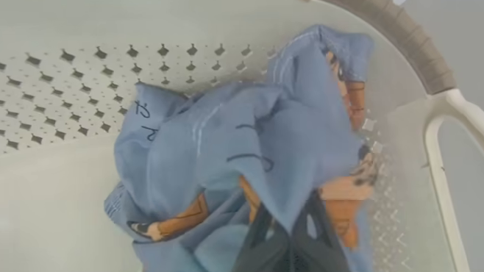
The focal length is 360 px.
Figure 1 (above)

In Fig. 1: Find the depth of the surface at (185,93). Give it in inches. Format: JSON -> {"estimate_in": 7}
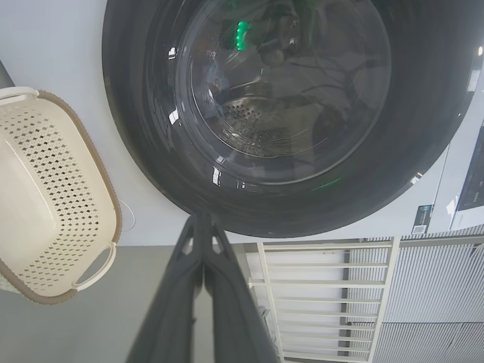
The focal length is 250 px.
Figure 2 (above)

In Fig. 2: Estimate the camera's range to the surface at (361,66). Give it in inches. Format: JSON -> {"estimate_in": 13}
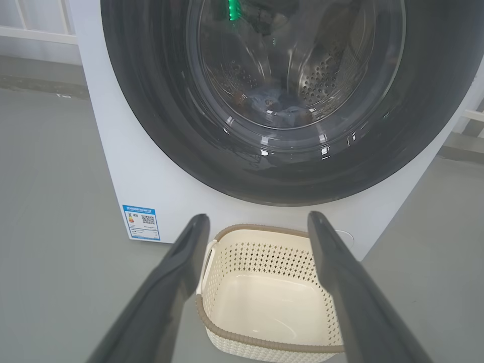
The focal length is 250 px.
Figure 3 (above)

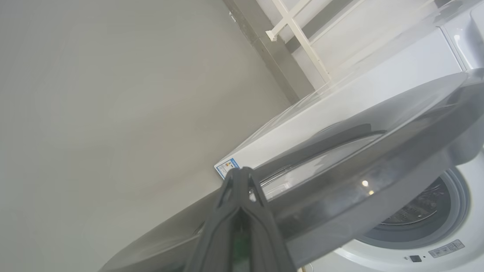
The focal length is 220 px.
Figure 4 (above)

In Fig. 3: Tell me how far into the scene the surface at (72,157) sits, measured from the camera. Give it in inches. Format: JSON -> {"estimate_in": 31}
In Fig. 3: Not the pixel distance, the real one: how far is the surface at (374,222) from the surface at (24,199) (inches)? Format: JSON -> {"estimate_in": 34}
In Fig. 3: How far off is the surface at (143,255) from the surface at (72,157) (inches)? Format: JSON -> {"estimate_in": 17}
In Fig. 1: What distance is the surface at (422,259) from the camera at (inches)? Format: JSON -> {"estimate_in": 6}
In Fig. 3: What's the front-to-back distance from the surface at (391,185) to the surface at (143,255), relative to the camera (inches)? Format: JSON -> {"estimate_in": 5}
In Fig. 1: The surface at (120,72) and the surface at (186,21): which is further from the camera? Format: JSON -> {"estimate": "surface at (120,72)"}
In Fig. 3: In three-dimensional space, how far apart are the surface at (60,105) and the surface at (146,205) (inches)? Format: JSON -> {"estimate_in": 28}
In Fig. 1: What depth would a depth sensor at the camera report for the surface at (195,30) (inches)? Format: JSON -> {"estimate_in": 5}
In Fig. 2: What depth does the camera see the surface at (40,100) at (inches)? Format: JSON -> {"estimate_in": 13}
